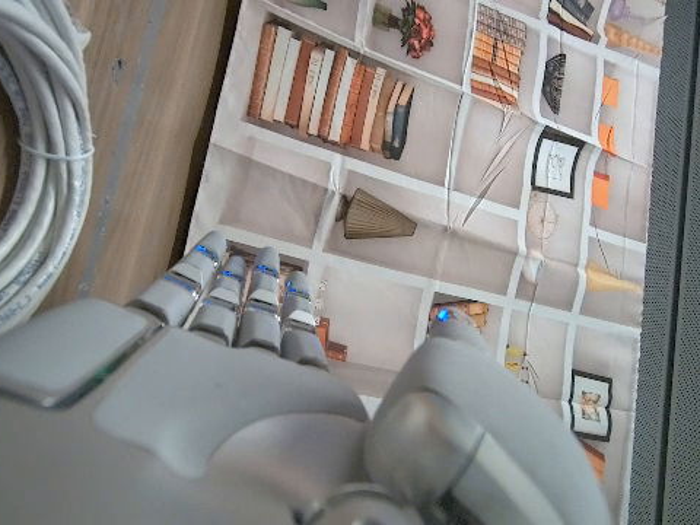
**Need the camera-distance difference: the surface at (521, 359) minus the surface at (67, 191).**
45.8 cm

**What's the distance to the surface at (665, 477) from the camera position?**
113.2 cm

**How far does the camera sit from the surface at (394, 372)?**
51.6 cm

**What's the camera depth reading for the surface at (191, 166)?**
43.9 cm

**What's the distance from my viewpoint to the surface at (352, 234)?**
52.5 cm

**How far away from the viewer does the surface at (691, 210) sit?**
125.9 cm

